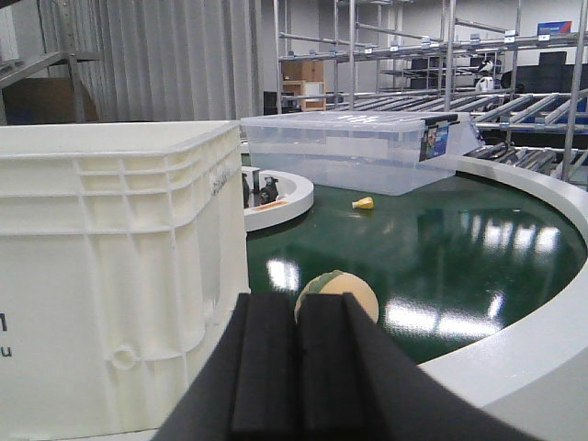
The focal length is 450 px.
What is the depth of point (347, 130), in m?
1.172
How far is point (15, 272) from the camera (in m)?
0.314
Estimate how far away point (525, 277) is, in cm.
61.9
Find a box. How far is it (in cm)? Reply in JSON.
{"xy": [372, 152], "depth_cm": 113.3}
